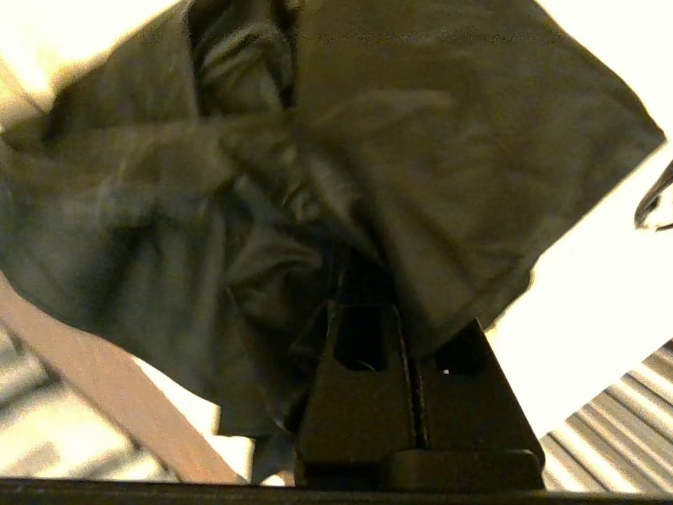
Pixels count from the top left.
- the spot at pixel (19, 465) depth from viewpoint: 66 cm
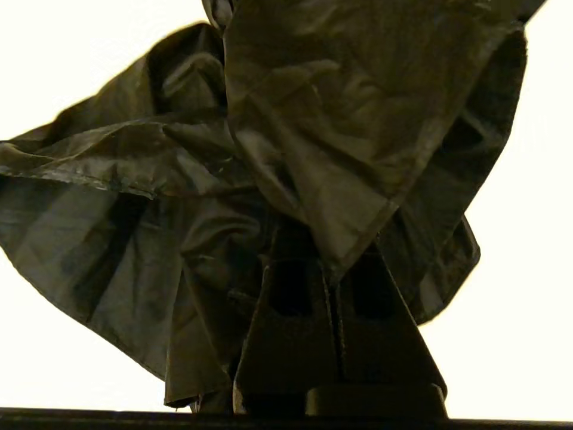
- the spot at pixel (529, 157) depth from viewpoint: 24 cm
